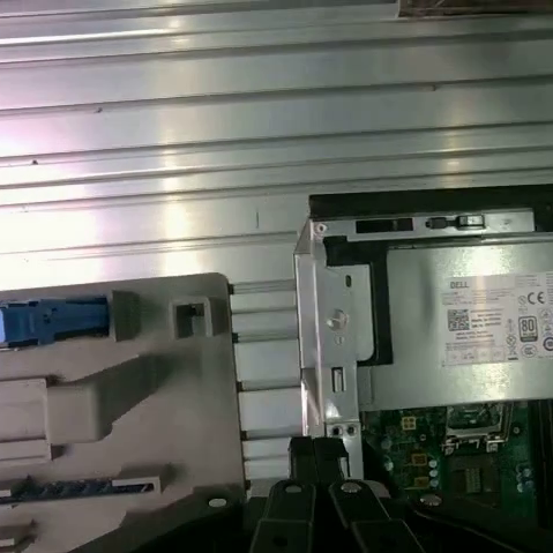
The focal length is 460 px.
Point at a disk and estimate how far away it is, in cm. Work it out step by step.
Pixel: (46, 322)
Edge pixels: (49, 299), (53, 342)
Size in the image = √((53 − 49)² + (342 − 299)²) = 43 px
Actual size ≈ 2.4 cm
Depth = focal length × actual size / size in the image = 460 × 2.4 / 43 = 25.7 cm
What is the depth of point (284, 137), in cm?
38.4
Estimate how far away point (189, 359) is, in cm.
36.8
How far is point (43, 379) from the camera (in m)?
0.352
